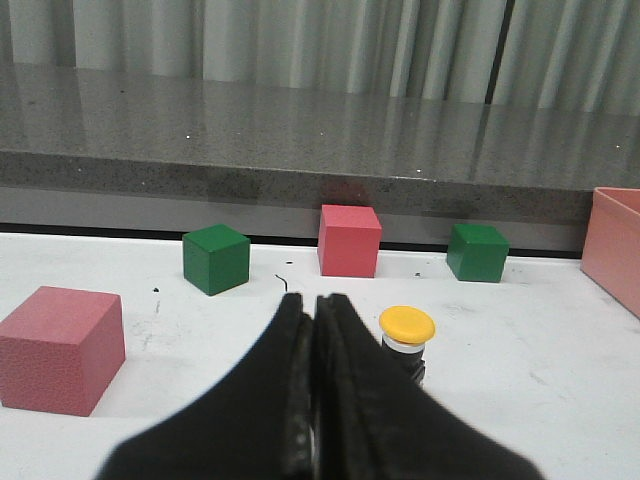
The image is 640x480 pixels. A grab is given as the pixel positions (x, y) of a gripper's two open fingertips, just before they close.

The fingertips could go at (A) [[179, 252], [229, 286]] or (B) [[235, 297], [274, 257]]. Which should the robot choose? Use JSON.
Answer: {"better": "A", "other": "slips"}

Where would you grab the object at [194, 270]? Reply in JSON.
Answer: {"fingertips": [[172, 265], [259, 262]]}

